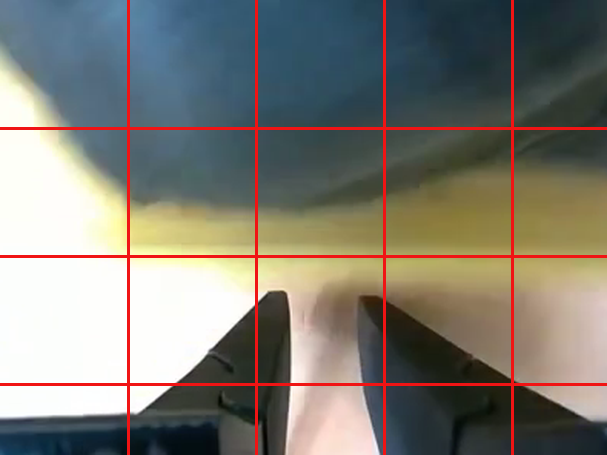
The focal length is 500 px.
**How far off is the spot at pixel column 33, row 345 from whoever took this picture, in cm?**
around 13.4cm

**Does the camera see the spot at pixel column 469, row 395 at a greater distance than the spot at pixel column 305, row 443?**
no

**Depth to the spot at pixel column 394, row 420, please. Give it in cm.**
around 8.3cm

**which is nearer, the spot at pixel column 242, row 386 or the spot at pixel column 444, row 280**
the spot at pixel column 242, row 386

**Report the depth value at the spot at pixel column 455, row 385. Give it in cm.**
around 6.8cm

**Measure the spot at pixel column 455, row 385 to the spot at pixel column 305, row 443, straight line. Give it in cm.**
around 5.7cm

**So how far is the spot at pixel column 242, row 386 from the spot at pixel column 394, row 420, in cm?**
around 3.1cm

